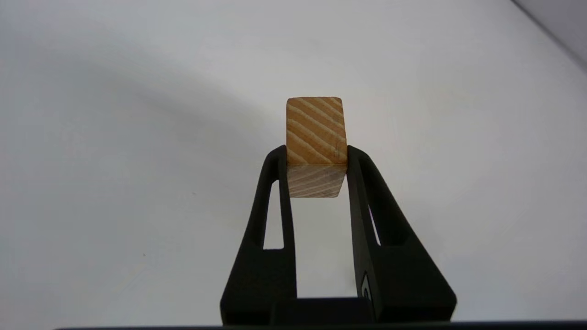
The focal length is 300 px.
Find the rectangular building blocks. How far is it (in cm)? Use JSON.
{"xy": [316, 144], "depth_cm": 12.5}
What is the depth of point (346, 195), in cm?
33.5
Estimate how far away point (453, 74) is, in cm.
33.0
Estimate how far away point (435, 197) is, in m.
0.364
